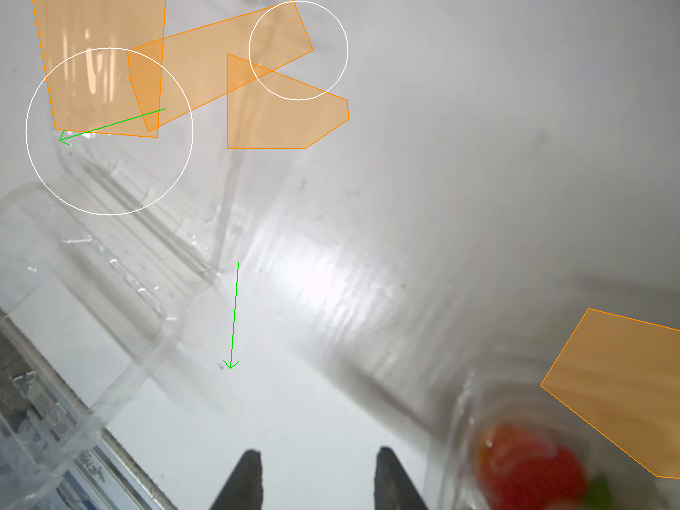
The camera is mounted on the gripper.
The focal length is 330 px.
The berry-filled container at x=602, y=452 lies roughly 0.079 m from the fingertips.
